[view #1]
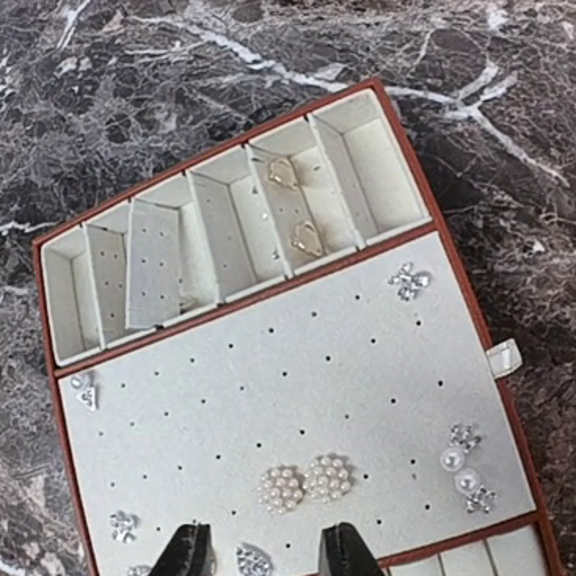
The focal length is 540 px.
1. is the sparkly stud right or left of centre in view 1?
right
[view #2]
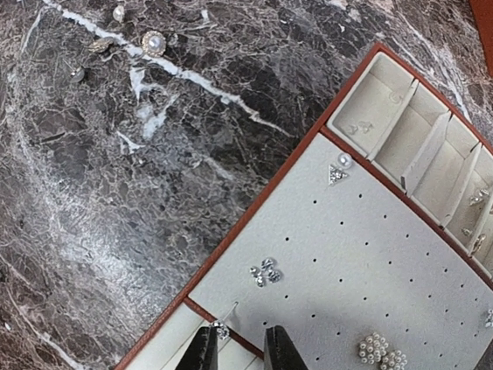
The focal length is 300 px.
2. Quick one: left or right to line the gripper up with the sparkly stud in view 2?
left
